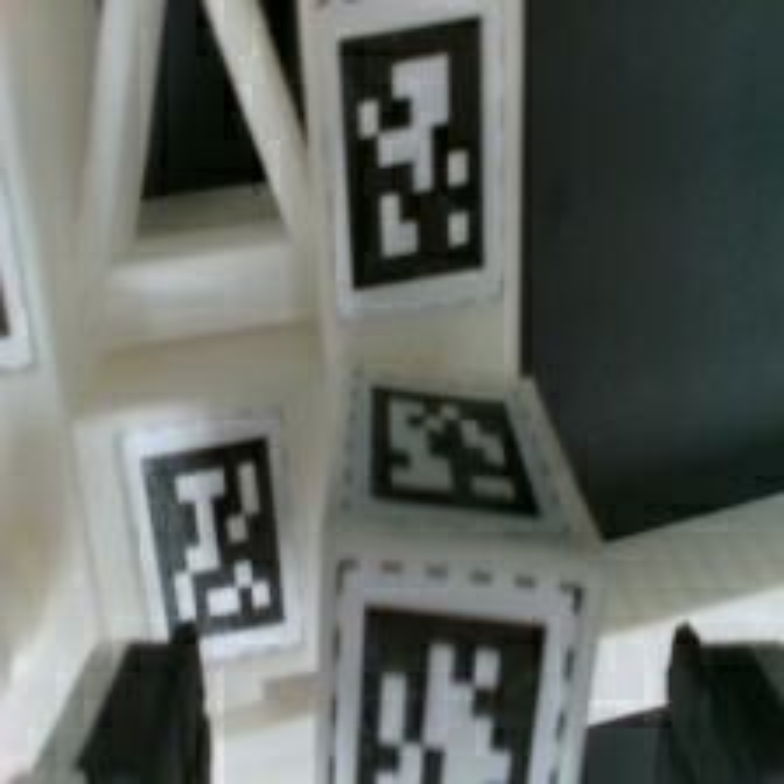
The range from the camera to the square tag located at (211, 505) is 3.7 inches.
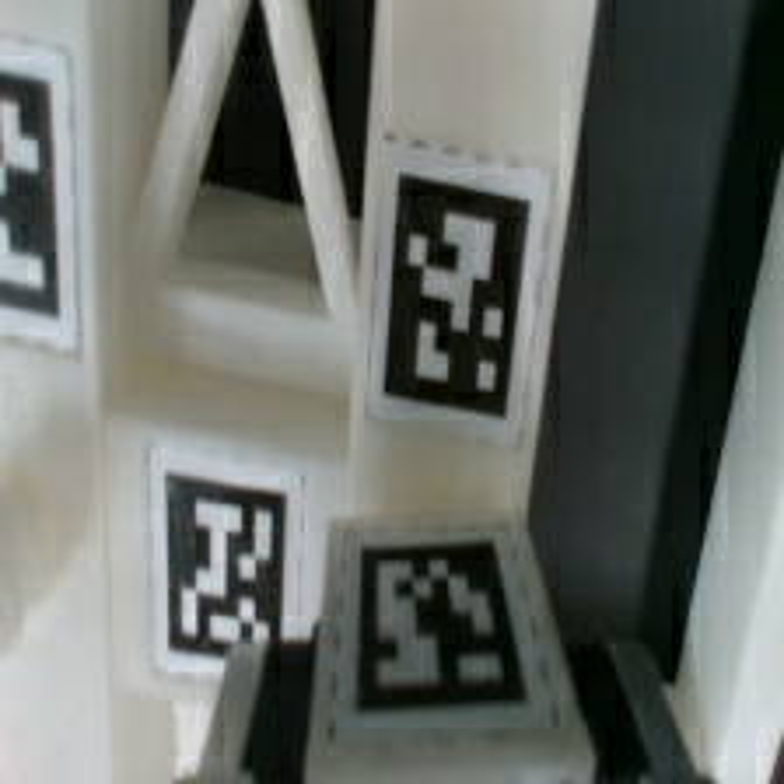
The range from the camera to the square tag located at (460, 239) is 3.0 inches.
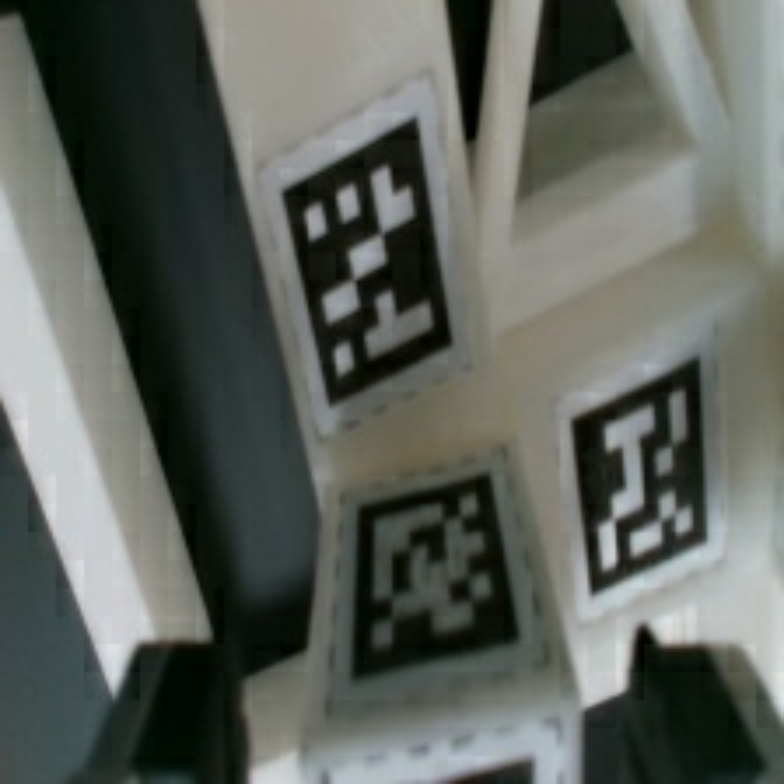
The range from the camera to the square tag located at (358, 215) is 3.1 inches.
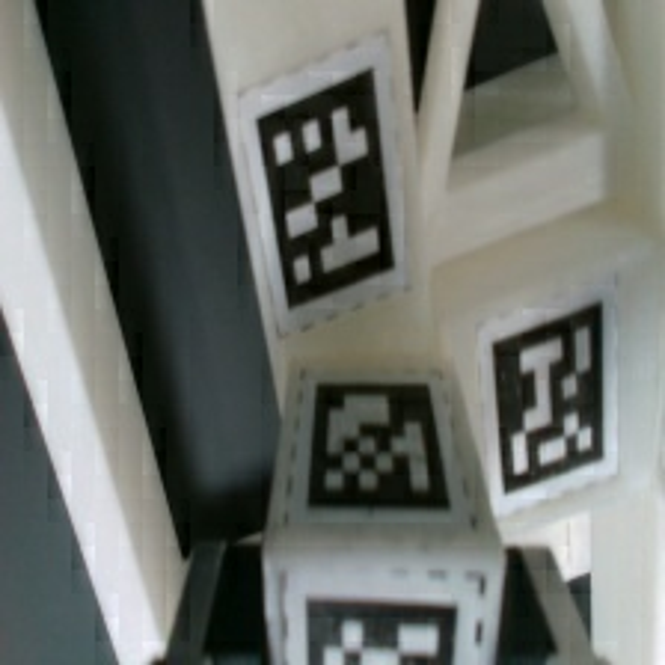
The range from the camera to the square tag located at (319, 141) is 3.0 inches.
